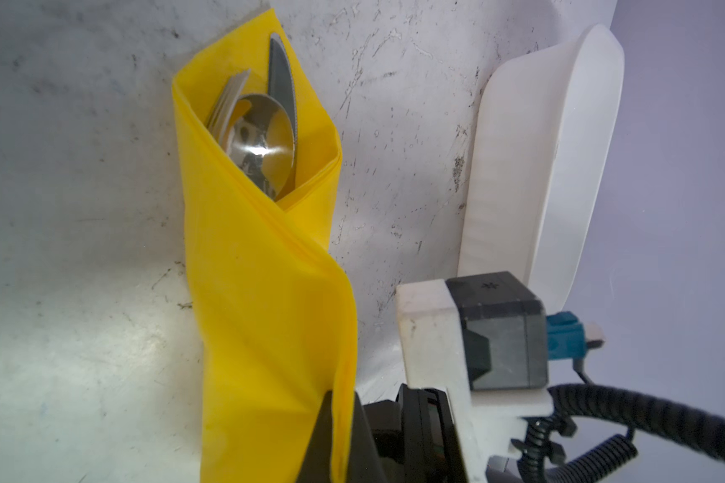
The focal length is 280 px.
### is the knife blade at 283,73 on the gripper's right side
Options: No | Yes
No

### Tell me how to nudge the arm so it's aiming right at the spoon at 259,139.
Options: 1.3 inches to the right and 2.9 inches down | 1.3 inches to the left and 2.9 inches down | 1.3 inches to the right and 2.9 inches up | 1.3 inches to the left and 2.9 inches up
1.3 inches to the left and 2.9 inches up

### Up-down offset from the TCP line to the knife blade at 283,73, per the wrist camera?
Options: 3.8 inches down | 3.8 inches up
3.8 inches up

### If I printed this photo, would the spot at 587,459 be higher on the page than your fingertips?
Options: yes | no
no

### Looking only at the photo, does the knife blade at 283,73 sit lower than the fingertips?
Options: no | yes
no

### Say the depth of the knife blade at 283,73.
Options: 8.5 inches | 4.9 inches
4.9 inches

